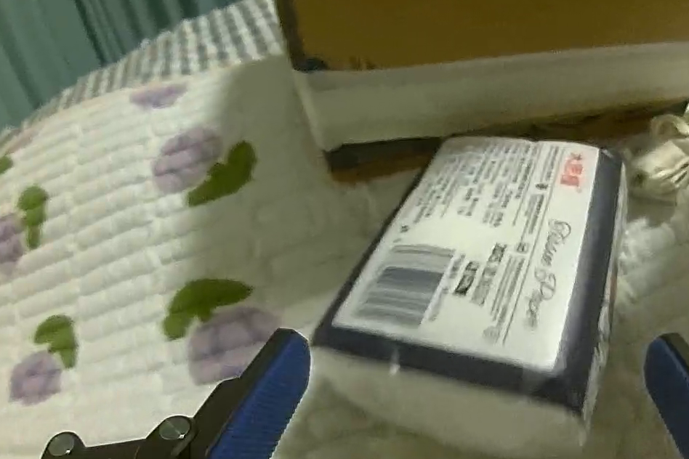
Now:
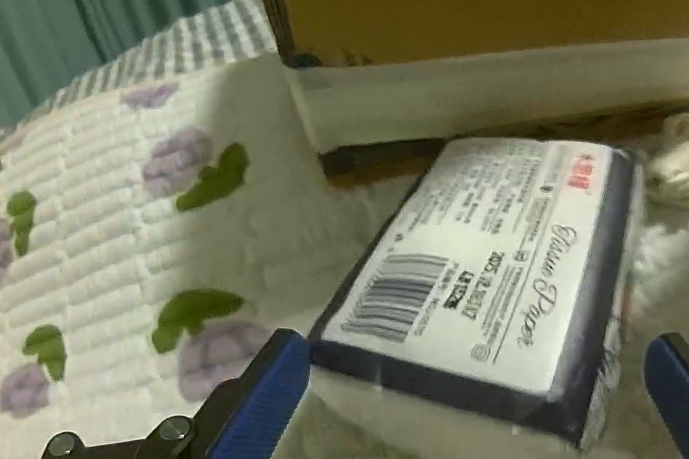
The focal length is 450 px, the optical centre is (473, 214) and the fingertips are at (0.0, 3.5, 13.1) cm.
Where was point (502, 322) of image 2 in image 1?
[508, 307]
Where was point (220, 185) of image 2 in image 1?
[229, 181]
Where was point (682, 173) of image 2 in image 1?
[664, 170]
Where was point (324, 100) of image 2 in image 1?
[330, 101]
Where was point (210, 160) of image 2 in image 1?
[219, 157]
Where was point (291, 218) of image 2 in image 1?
[296, 212]
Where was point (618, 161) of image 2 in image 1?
[604, 161]
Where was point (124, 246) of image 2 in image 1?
[136, 239]
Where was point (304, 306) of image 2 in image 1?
[311, 293]
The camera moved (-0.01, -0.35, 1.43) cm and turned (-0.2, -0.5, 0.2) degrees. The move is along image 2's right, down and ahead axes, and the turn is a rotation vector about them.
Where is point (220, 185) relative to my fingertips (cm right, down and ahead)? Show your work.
Match in image 1: (229, 181)
Lens distortion: too large to triangulate
Estimated depth ≈ 21.2 cm
Right of the camera ≈ -13.5 cm
Down from the camera ≈ -1.5 cm
From the fingertips = (right, down, depth) - fingertips = (-13.5, -1.5, 21.2) - (0.0, 3.5, 13.1) = (-13.5, -5.0, 8.1) cm
Would closing now pinch that exact spot? no
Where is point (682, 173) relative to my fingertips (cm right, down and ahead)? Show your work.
Match in image 1: (664, 170)
Lens distortion: too large to triangulate
Estimated depth ≈ 18.7 cm
Right of the camera ≈ 9.5 cm
Down from the camera ≈ -1.8 cm
From the fingertips = (right, down, depth) - fingertips = (9.5, -1.8, 18.7) - (0.0, 3.5, 13.1) = (9.5, -5.3, 5.6) cm
Would closing now pinch that exact spot? no
